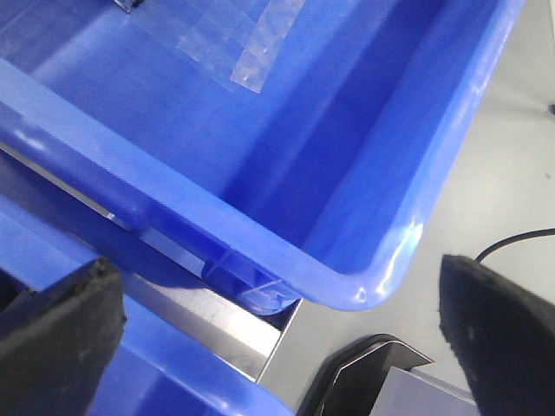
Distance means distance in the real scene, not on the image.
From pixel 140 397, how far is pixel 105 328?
0.241 meters

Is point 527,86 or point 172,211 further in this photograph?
point 527,86

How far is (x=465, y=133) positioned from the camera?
233mm

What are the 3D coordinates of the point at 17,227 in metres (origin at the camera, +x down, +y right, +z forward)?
(0.014, -0.097, 0.161)

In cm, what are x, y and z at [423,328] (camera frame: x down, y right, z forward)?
(35.5, 37.4, 110.6)

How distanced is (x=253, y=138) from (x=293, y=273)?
0.703 ft

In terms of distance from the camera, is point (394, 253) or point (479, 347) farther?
point (394, 253)

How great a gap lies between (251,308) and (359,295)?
146 mm

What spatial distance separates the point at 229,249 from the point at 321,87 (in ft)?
0.880

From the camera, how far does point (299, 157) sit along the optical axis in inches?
15.04

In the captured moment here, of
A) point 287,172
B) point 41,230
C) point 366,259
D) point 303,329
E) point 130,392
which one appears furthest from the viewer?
point 303,329

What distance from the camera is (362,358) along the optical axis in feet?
3.199

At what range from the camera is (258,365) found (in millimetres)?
305

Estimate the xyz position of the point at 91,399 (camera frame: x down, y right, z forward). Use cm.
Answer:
(4.4, -3.9, 9.1)

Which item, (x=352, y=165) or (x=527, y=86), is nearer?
(x=352, y=165)

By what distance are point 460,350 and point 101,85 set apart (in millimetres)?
341

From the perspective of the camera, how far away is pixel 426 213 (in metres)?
0.210

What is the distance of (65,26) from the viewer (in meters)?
0.362

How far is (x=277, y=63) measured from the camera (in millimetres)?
411

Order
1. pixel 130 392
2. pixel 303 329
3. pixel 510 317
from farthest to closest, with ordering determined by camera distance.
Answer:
pixel 303 329, pixel 130 392, pixel 510 317

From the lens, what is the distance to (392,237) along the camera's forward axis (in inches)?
7.94

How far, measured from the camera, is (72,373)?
0.082 metres
